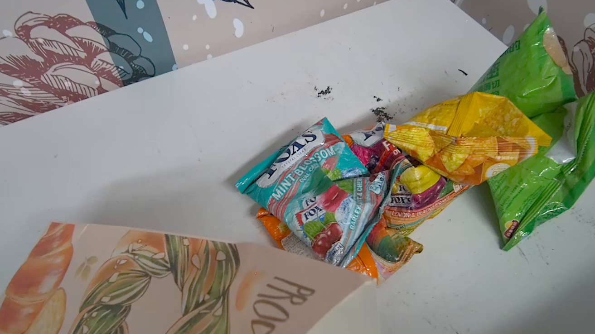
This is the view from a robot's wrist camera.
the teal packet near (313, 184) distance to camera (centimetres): 32.0
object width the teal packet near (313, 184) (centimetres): 12.6
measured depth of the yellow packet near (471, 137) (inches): 11.8
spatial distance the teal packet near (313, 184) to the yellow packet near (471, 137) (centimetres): 15.7
